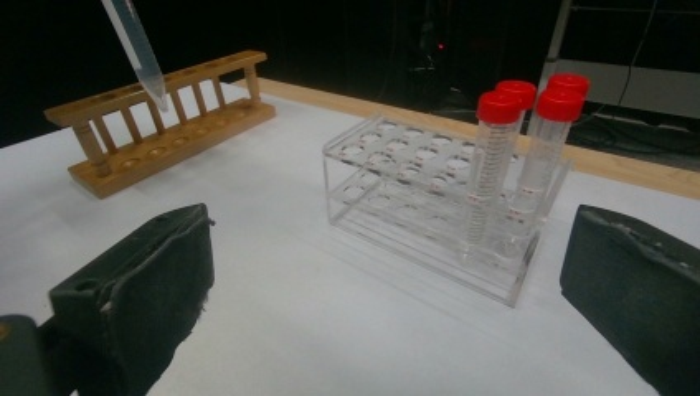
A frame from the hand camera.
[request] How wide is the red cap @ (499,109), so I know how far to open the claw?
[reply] 2.1 cm
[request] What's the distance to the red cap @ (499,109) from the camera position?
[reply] 17.9 cm
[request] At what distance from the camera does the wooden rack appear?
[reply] 37.4 cm
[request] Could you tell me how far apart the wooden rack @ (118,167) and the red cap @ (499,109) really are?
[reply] 37.3 cm
